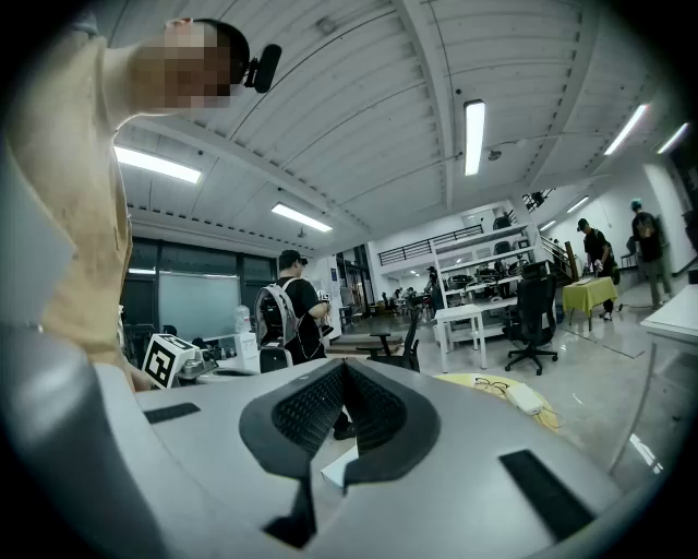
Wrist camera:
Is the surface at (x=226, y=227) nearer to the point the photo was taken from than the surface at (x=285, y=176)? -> No.
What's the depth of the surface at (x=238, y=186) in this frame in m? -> 1.97 meters.
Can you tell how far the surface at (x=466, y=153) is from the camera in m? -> 1.44 meters.
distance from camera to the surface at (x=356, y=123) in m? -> 1.43 meters.
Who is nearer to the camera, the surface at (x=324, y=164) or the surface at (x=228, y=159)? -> The surface at (x=228, y=159).
